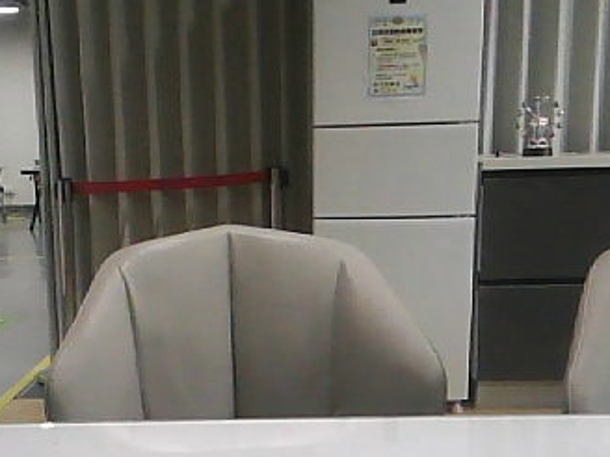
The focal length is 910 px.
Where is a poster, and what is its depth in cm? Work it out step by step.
Location: (397, 58)
Opposite edges: (369, 56), (426, 56)
Apparent span = 426 - 369 = 57 px
Physical span ≈ 18.4 cm
Distance from the camera = focal length * physical span / apparent span = 910 * 18.4 / 57 = 293.8 cm
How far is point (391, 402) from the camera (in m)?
1.117
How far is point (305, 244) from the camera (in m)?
1.203
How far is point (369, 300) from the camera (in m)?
1.149
